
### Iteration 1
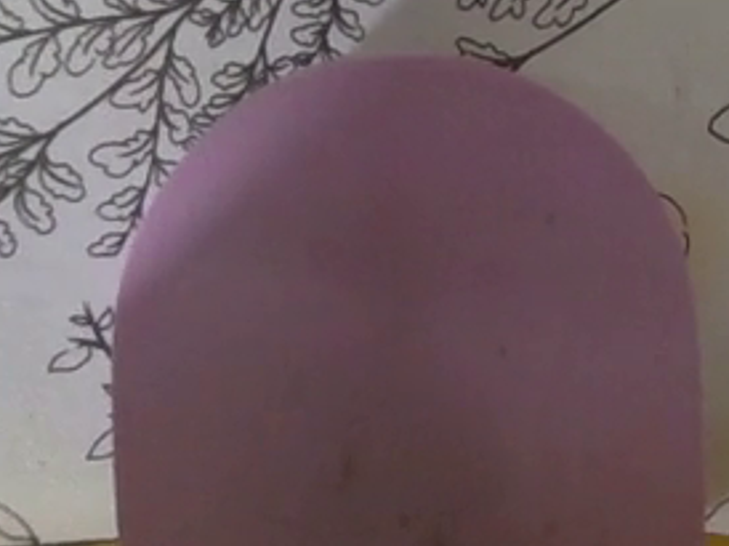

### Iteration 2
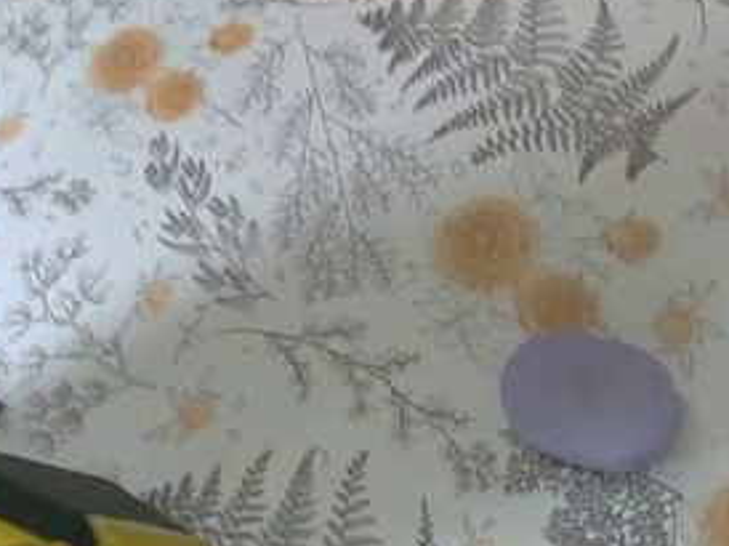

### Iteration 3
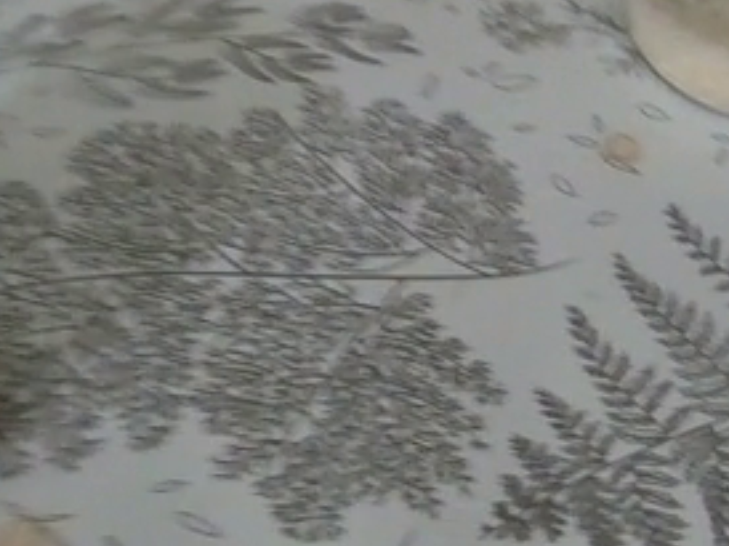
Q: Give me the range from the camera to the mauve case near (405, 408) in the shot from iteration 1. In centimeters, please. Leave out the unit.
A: 7.3
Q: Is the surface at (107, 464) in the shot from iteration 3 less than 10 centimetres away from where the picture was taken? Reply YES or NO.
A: NO
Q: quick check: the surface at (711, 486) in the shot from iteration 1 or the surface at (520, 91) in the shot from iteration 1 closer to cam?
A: surface at (520, 91) in the shot from iteration 1
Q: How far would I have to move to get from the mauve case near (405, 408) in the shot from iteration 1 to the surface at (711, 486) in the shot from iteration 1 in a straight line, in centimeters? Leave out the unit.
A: 4.0
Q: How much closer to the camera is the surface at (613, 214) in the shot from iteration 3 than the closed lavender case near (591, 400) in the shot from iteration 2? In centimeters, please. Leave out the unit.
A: 9.8
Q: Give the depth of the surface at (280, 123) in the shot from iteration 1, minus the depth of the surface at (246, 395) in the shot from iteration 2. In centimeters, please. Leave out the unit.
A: -33.9
